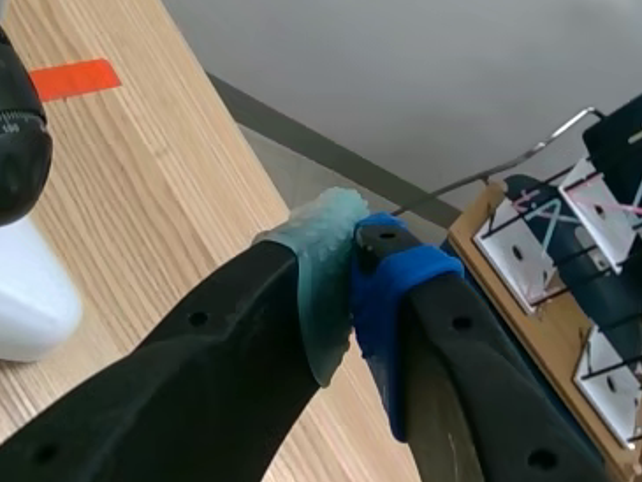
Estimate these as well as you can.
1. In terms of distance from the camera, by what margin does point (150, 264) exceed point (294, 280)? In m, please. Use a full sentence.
Along the optical axis, point (150, 264) is offset behind point (294, 280) by 0.30 meters.
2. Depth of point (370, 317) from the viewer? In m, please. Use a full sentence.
Measured from the camera, point (370, 317) is 0.11 meters away.
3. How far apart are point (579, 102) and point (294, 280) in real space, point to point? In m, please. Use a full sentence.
The real-world distance between point (579, 102) and point (294, 280) is approximately 1.32 meters.
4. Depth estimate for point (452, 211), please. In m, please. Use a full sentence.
Point (452, 211) sits 1.65 meters from the camera.
